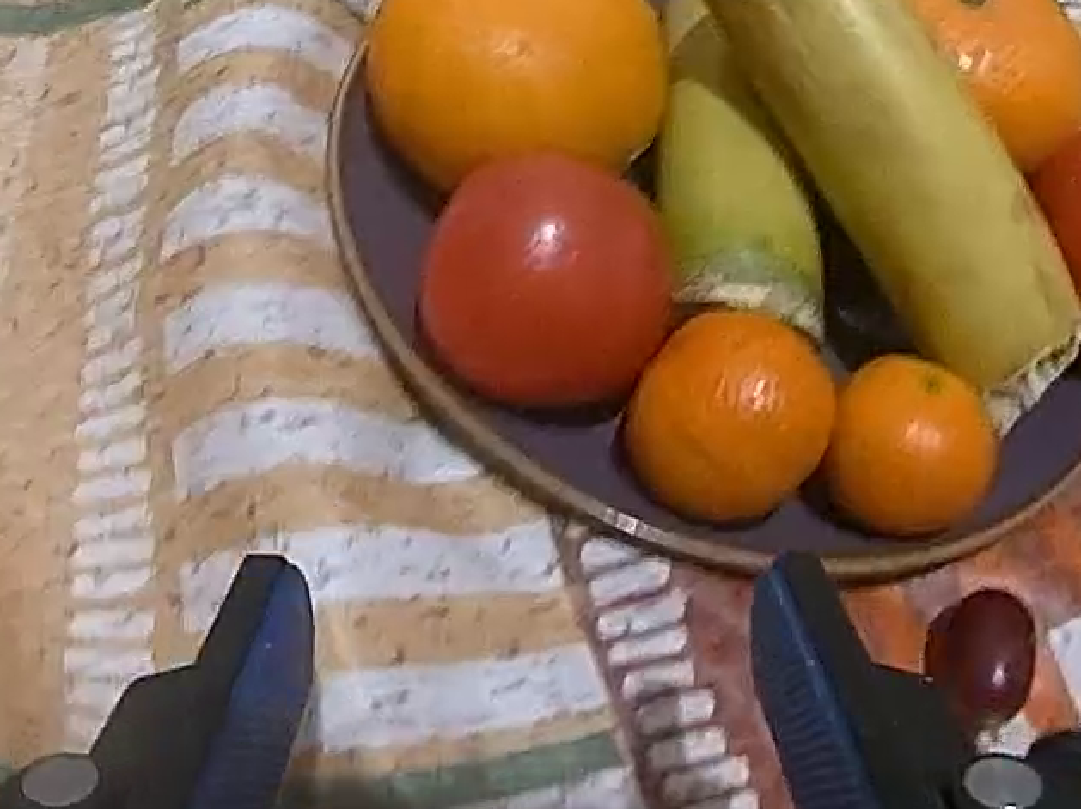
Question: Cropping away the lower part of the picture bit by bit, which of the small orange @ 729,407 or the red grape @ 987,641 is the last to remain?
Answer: the small orange

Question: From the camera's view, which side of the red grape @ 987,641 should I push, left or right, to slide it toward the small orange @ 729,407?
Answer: right

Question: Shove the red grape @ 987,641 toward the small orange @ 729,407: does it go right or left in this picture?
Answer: left

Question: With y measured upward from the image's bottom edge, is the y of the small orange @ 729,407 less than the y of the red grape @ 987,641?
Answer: no

